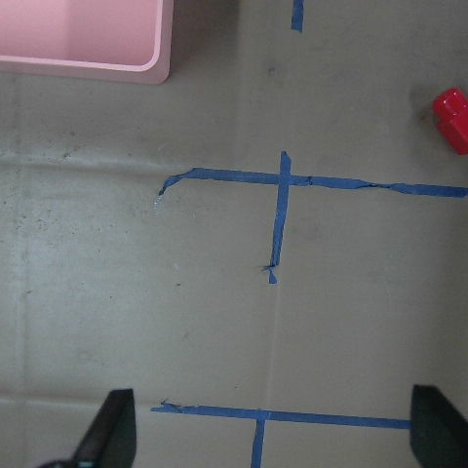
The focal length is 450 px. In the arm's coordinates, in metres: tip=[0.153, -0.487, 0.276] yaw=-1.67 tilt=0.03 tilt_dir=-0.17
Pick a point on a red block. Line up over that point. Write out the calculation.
Red block: pixel (467, 126)
Where the gripper would land: (249, 270)
Error right in the image ≈ 0.191 m
Error up in the image ≈ 0.130 m
Image right, in the arm's axes = (cos(yaw), sin(yaw)) = (cos(-1.67), sin(-1.67)) = (-0.099, -0.995)
Image up, in the arm's axes = (-sin(yaw), cos(yaw)) = (0.995, -0.099)
Move = error right * image right + error up * image up = 0.191 * (-0.099, -0.995) + 0.130 * (0.995, -0.099) = (0.110, -0.203) m
Goal = tip + move = (0.153, -0.487) + (0.110, -0.203) = (0.263, -0.690) m
Length of the move = sqrt(0.110^2 + (-0.203)^2) = 0.231 m
Lined up before the move (within 0.02 m)? 0.231 >= 0.02, so no
